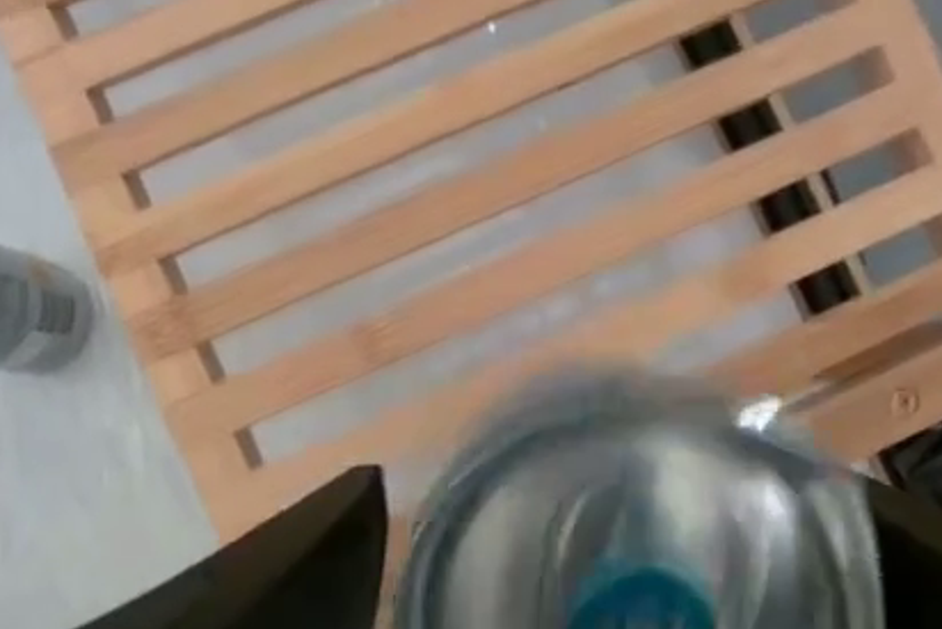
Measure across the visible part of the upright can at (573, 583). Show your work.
Actual size: about 5.6 cm
Endpoints: (401, 583), (876, 583)
Size in the image = 876 - 401 = 475 px
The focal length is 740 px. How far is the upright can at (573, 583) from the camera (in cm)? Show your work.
Depth = focal length * actual size / size in the image = 740 * 5.6 / 475 = 8.7 cm
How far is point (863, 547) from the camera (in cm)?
8.4
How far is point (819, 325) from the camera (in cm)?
21.9
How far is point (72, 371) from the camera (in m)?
0.37
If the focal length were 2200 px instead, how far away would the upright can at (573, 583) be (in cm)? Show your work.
Depth = focal length * actual size / size in the image = 2200 * 5.6 / 475 = 25.9 cm
